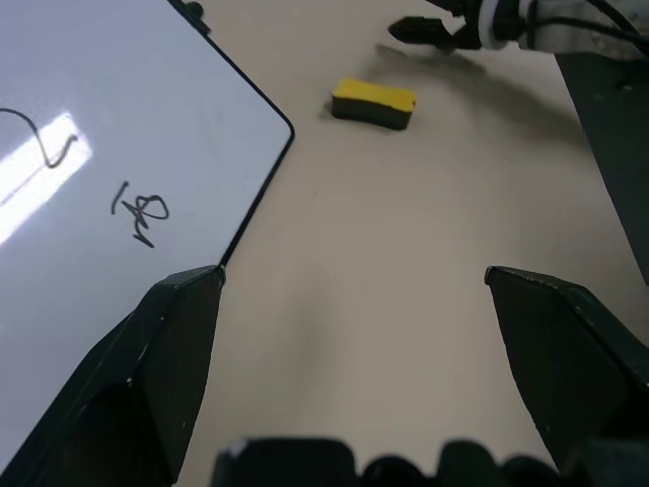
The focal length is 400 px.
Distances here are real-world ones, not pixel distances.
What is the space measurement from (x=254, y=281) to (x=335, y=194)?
0.09 m

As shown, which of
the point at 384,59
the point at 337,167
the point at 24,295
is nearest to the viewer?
the point at 24,295

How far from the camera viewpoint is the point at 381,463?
0.06 metres

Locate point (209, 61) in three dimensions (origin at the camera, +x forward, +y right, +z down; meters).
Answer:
(0.269, -0.077, -0.125)

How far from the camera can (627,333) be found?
0.07m

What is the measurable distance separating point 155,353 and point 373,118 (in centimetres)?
30.6

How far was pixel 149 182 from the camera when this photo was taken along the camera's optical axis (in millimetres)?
207

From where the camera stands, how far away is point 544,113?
0.38 meters

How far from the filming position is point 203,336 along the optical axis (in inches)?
3.43

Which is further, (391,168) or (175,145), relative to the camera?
(391,168)

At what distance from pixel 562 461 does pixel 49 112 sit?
0.23 m

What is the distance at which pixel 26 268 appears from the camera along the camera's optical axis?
0.16m

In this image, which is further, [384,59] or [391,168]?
[384,59]

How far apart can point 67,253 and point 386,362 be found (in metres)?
0.16

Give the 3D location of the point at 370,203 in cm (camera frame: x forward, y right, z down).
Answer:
(28.0, 3.3, -3.0)

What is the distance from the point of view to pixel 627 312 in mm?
252

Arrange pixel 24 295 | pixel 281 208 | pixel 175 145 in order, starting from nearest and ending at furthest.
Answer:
pixel 24 295, pixel 175 145, pixel 281 208

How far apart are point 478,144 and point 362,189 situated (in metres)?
0.12

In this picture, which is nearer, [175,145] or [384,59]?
[175,145]

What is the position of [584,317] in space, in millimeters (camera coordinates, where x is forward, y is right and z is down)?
(69, 45, 12)

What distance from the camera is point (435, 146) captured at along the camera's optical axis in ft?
1.08

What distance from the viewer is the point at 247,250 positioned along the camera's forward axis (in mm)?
237

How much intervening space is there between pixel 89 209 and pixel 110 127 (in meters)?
0.05
